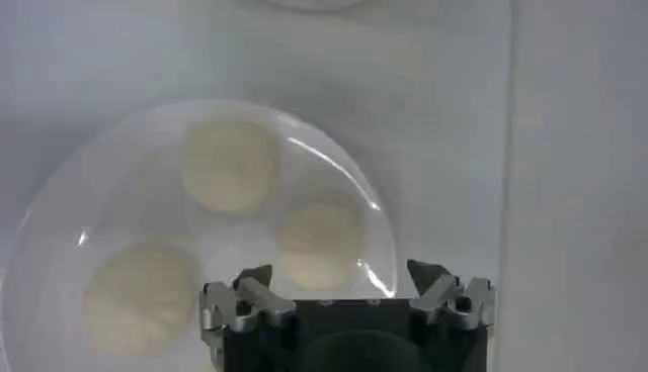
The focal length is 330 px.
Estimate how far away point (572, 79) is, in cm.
37.2
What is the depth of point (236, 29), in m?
0.324
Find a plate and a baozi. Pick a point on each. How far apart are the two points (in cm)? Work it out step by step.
Plate: pixel (60, 238), depth ≈ 25.9 cm
Baozi: pixel (229, 165), depth ≈ 30.1 cm
Offset across the image ≈ 13.8 cm
Depth offset = 30.1 - 25.9 = 4.2 cm
Total distance = √(offset across the image² + depth offset²) = √(13.8² + 4.2²) = 14.4 cm
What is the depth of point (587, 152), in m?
0.366
